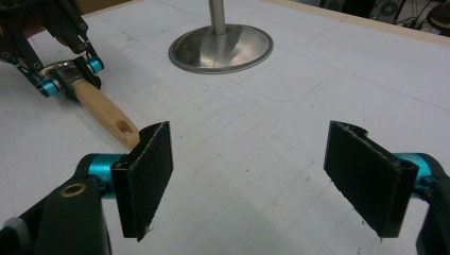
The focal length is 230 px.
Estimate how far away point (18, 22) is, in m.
0.216
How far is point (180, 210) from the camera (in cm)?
15.9
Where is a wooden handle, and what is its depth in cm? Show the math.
Location: (102, 108)
Opposite edges: (97, 121), (114, 104)
Span in the image = √((114 − 97)² + (121 − 104)²) = 24 px
Real span ≈ 2.2 cm
Depth = focal length × real span / span in the image = 230 × 2.2 / 24 = 21.1 cm
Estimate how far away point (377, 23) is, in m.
0.343
